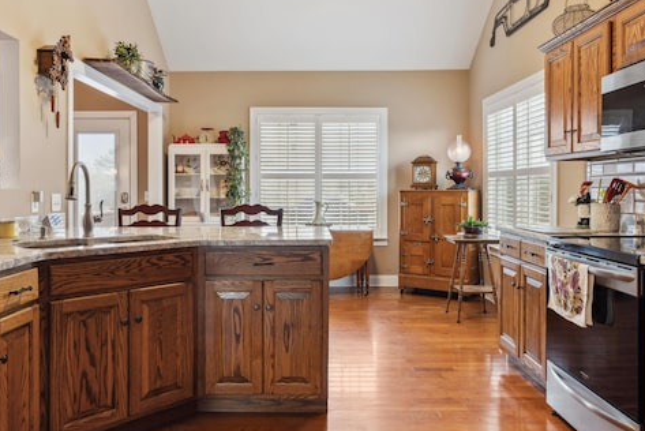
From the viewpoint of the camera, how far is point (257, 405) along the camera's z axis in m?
2.72

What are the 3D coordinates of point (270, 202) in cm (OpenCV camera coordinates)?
(-63, -16, 608)

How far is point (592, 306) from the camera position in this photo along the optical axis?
2.35 m

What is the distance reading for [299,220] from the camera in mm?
6127

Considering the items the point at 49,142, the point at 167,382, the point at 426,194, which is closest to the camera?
the point at 167,382

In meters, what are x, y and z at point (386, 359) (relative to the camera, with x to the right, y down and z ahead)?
(0.44, 1.00, 3.61)

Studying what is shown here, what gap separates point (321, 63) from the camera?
5.91 metres

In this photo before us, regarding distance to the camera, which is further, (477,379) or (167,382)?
(477,379)

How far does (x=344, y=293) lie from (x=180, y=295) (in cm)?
337

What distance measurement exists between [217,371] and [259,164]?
366 centimetres

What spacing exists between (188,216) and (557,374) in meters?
4.25

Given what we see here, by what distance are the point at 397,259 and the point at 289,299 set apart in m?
3.63

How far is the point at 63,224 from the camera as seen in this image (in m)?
3.45

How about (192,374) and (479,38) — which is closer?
(192,374)

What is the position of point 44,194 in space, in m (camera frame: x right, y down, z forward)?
(-1.82, -0.14, 3.23)

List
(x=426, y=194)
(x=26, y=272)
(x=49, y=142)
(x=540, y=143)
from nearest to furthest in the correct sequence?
(x=26, y=272) < (x=49, y=142) < (x=540, y=143) < (x=426, y=194)

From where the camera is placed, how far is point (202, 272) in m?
2.65

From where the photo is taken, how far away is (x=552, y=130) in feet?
11.1

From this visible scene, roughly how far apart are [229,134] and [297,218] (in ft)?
4.26

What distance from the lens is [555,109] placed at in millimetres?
3324

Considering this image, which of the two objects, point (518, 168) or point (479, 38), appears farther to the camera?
point (479, 38)

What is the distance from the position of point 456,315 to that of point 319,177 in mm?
2268

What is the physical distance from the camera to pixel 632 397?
2111 millimetres
